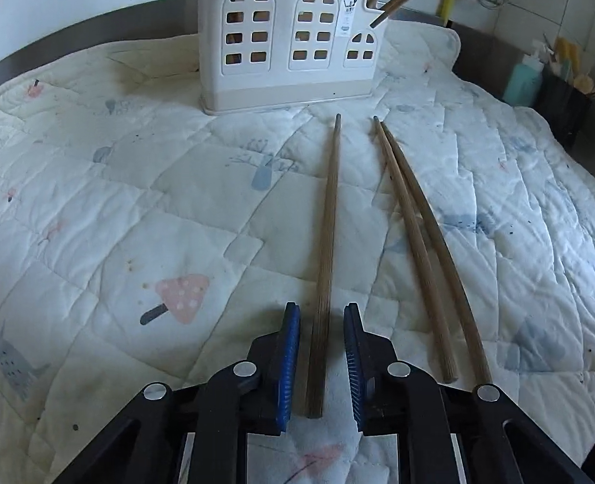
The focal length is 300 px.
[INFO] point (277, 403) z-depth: 7 centimeters
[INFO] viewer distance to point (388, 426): 6 centimeters
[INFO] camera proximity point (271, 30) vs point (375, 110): point (271, 30)
